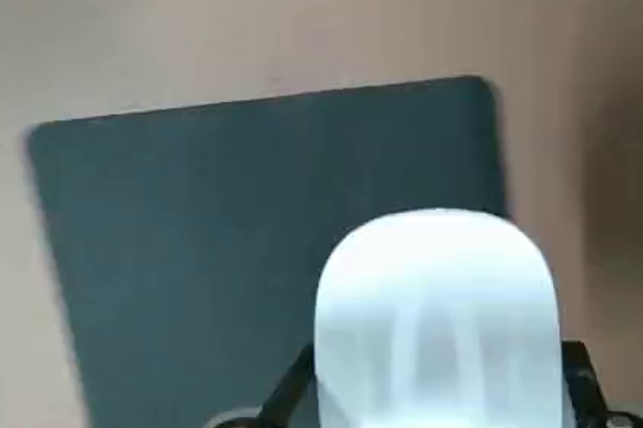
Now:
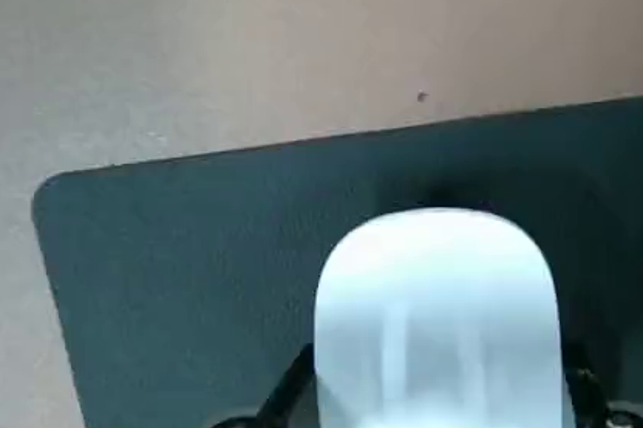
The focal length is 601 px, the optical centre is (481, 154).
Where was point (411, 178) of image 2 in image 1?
[268, 131]
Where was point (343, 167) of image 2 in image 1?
[224, 123]
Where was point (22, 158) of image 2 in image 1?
[14, 113]
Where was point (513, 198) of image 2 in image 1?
[334, 146]
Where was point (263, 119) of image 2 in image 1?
[172, 91]
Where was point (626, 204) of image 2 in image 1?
[407, 152]
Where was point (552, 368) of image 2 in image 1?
moved
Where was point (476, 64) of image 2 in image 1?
[309, 59]
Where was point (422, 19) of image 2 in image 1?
[274, 29]
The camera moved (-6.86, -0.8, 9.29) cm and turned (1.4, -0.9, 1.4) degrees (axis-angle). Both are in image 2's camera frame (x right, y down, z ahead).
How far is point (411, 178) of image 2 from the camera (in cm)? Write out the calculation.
In image 1: (268, 131)
Lens distortion: small
Corrected for the turn = (268, 131) rotated by (-1.4, 0.9, -1.4) degrees = (278, 151)
Parallax in x = 278 - 411 = -133 px
Pixels from centre = 278 - 481 = -203 px
Depth = (focal length × move right - pixels from centre × move ahead) / parallax = (601 × (-6.86) - (-203) × 9.29) / (-133) = (-4122.86 - (-1885.87)) / (-133) = -2236.99 / (-133) = 16.8 cm
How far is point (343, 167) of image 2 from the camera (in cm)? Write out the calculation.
In image 1: (224, 123)
Lens distortion: small
Corrected for the turn = (224, 123) rotated by (-1.4, 0.9, -1.4) degrees = (235, 144)
Parallax in x = 235 - 343 = -108 px
Pixels from centre = 235 - 481 = -246 px
Depth = (focal length × move right - pixels from centre × move ahead) / parallax = (601 × (-6.86) - (-246) × 9.29) / (-108) = (-4122.86 - (-2285.34)) / (-108) = -1837.52 / (-108) = 17.0 cm
